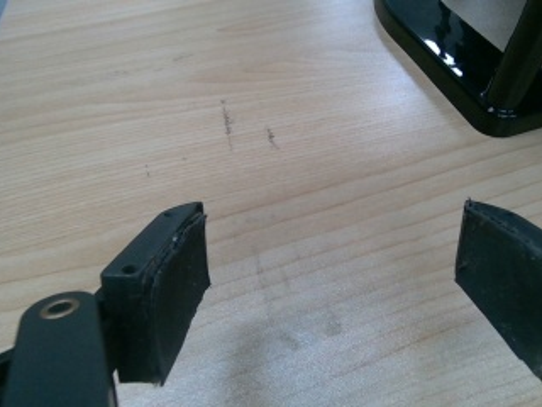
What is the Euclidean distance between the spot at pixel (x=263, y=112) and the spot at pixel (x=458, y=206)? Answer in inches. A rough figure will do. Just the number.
4
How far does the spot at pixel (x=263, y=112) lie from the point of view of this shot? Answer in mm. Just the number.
205
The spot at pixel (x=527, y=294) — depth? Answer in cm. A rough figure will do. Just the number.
7
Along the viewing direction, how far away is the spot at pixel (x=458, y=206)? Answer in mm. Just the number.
155
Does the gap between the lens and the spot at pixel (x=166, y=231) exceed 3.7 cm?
yes
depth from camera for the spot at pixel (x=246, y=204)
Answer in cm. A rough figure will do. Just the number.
17
